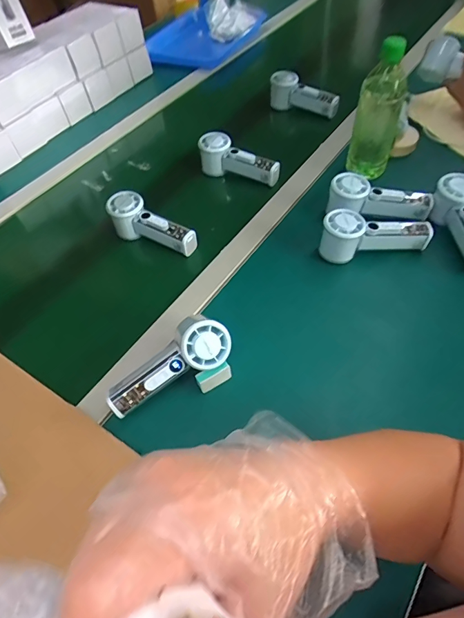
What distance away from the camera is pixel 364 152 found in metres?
0.649

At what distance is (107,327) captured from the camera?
1.949ft

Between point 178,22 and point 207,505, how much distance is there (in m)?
1.458

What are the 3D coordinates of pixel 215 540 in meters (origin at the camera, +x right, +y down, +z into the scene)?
(-0.006, 0.085, 0.144)

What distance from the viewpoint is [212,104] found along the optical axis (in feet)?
3.098

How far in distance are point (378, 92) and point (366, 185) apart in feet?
0.452

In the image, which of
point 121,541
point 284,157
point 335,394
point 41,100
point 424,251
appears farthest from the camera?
point 284,157

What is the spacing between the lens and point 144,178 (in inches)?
30.54

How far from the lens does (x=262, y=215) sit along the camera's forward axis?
2.088ft

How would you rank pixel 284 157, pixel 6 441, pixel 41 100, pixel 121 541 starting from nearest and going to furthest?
1. pixel 121 541
2. pixel 6 441
3. pixel 41 100
4. pixel 284 157

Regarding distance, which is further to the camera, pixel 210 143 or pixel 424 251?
pixel 210 143

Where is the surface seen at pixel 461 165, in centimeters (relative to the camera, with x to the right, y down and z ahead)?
(41.2, -25.7, 70.8)

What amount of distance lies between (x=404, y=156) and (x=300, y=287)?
38.4 cm

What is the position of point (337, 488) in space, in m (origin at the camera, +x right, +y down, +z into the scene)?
(0.051, 0.087, 0.190)

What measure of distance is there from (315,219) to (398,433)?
37.7 cm

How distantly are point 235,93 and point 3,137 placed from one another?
0.501 m

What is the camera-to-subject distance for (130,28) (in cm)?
90.6

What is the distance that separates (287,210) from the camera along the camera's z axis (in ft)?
2.051

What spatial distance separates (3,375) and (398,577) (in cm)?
47.4

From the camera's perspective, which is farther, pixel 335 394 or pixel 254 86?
pixel 254 86

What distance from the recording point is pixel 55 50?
81.4 cm

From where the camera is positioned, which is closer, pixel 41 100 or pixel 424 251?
pixel 424 251

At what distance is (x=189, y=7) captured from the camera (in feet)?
4.088
